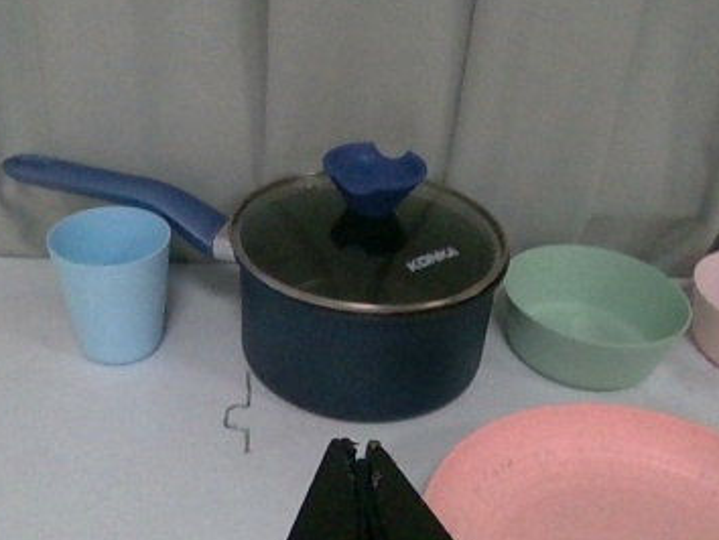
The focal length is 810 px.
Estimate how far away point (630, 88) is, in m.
0.53
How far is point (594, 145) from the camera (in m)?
0.55
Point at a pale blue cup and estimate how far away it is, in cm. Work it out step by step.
Pixel: (106, 248)
Endpoints: (108, 208), (108, 364)
Size in the image = 364 - 208 = 156 px
True size ~ 10.2 cm
Depth = focal length * true size / size in the image = 810 * 10.2 / 156 = 53.0 cm
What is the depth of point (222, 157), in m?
0.56
